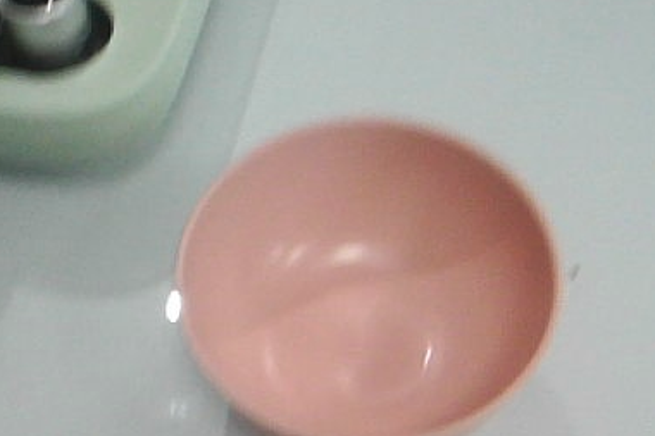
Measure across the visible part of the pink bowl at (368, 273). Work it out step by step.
True size ≈ 13.4 cm
Edge pixels: (178, 286), (559, 286)
Apparent size = 559 − 178 = 381 px
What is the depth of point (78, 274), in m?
0.372
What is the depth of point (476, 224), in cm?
33.6
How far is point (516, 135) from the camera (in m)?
0.412
